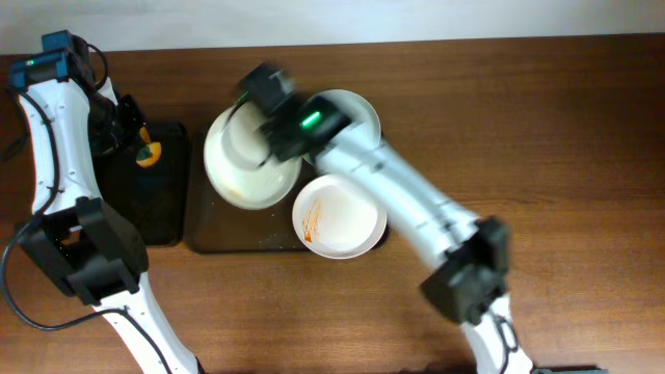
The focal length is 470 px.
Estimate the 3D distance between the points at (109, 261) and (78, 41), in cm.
36.1
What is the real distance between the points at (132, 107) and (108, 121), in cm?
6.1
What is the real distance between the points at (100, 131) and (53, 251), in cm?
26.9
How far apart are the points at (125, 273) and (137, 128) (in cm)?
29.0
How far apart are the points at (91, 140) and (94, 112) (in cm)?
9.4
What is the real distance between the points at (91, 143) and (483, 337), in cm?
64.6
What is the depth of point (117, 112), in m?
0.733
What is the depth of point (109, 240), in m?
0.520
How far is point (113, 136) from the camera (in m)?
0.746
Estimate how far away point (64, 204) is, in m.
0.507
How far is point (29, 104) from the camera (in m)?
0.563
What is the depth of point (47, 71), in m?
0.582
